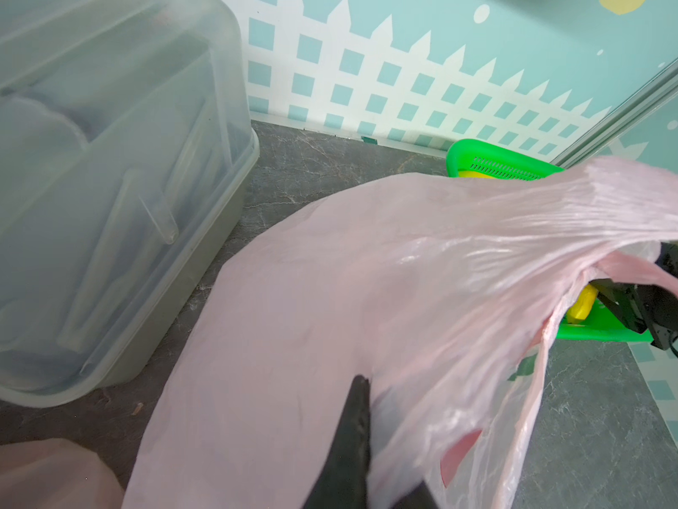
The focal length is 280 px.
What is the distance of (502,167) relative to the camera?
1.397 ft

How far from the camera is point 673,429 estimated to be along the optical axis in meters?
0.448

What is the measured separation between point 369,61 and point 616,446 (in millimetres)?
632

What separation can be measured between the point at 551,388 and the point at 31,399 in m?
0.523

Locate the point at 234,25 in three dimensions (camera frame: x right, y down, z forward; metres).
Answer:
(-0.061, -0.128, 0.173)

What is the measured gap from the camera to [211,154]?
20.6cm

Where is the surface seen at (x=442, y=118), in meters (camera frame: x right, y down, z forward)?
(0.192, -0.234, 0.499)

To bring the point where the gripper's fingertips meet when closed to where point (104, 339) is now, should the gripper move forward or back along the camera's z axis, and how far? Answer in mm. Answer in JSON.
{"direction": "forward", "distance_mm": 77}

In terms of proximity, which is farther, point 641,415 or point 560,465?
point 641,415

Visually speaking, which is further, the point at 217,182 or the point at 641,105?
the point at 641,105

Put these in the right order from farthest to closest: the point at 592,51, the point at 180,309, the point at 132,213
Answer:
1. the point at 592,51
2. the point at 180,309
3. the point at 132,213

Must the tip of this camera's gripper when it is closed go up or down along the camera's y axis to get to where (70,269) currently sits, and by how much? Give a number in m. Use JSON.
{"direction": "up", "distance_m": 0.042}

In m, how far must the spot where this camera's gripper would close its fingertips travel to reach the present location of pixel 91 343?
0.161

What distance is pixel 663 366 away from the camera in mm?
460

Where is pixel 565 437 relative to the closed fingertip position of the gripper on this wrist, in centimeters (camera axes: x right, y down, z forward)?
(29.6, 18.3, 26.3)

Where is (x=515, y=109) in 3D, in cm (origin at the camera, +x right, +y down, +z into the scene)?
(33.1, -25.4, 49.3)

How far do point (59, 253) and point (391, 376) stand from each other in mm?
147

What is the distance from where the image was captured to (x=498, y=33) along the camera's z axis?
14.88 inches

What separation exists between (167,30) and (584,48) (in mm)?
572

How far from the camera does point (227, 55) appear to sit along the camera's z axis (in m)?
0.177

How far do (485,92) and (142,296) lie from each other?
0.542 meters

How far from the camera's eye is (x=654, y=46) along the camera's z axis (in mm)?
403

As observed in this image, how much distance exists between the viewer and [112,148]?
0.453 feet

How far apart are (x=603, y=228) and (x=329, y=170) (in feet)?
1.203

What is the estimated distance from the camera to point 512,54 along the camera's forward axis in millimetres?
404

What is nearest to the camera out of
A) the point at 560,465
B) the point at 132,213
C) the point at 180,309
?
the point at 132,213

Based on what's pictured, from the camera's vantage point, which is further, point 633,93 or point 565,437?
point 633,93
